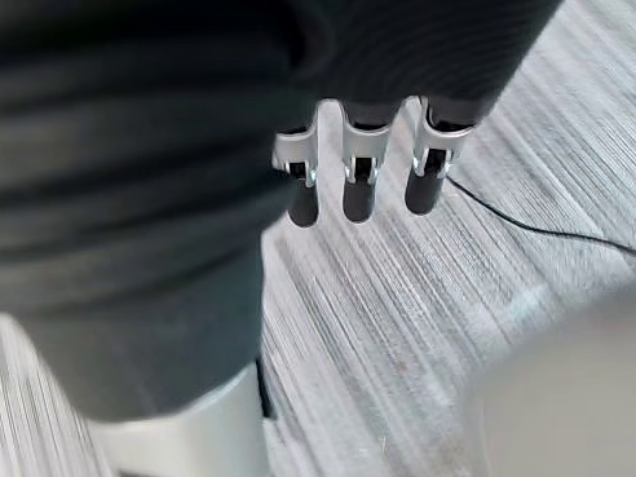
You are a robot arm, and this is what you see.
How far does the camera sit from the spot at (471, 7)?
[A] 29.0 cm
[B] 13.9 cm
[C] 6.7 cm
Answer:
C
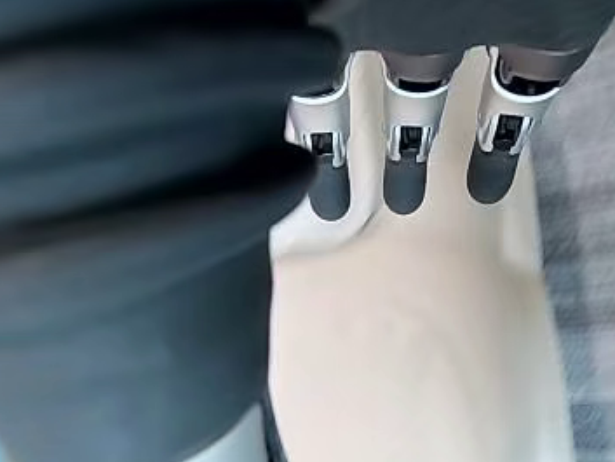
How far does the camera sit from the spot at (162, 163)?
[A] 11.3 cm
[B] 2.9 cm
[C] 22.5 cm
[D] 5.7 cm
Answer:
D
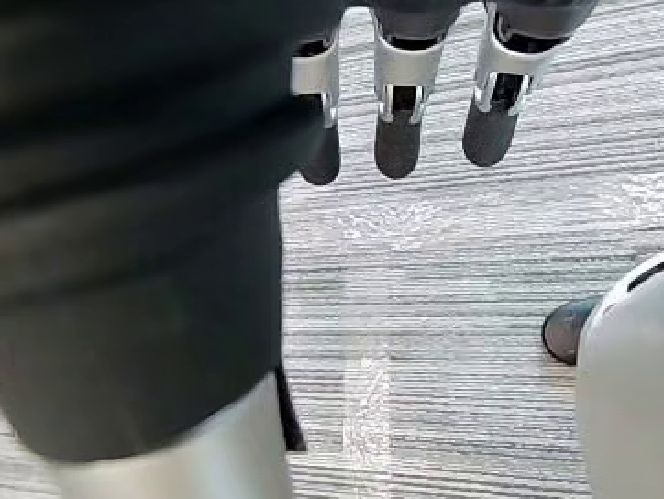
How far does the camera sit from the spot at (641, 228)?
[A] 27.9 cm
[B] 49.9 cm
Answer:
B
